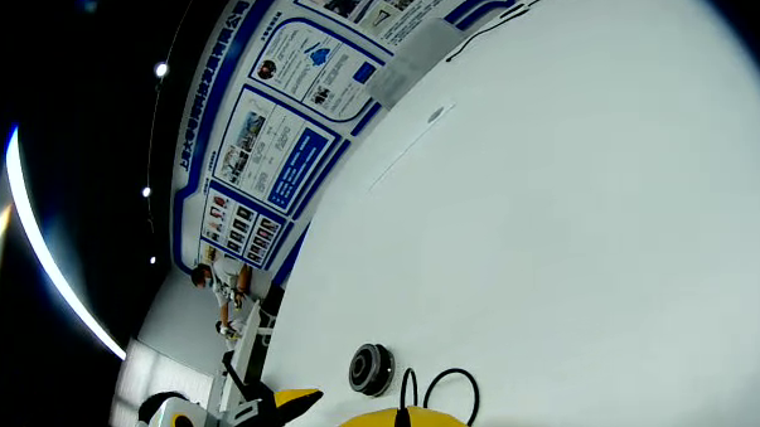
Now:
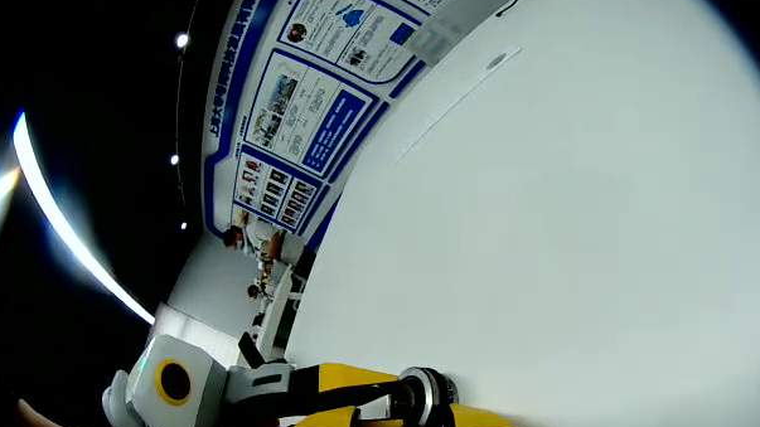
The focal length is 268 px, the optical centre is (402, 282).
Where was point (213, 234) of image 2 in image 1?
[181, 270]
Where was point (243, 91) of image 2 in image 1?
[214, 125]
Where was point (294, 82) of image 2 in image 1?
[262, 119]
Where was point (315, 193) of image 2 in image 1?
[280, 230]
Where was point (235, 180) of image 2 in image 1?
[202, 216]
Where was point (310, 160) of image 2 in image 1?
[275, 197]
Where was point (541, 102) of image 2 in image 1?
[462, 153]
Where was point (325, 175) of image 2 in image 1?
[289, 212]
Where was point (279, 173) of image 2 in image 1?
[245, 209]
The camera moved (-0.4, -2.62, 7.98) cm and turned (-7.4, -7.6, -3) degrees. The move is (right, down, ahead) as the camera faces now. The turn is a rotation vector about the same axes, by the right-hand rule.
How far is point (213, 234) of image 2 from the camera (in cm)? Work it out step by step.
Match in image 1: (181, 270)
Lens distortion: too large to triangulate
Depth by eye ≈ 376.2 cm
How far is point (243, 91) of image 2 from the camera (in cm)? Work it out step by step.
Match in image 1: (214, 125)
Lens distortion: too large to triangulate
Depth by eye ≈ 165.7 cm
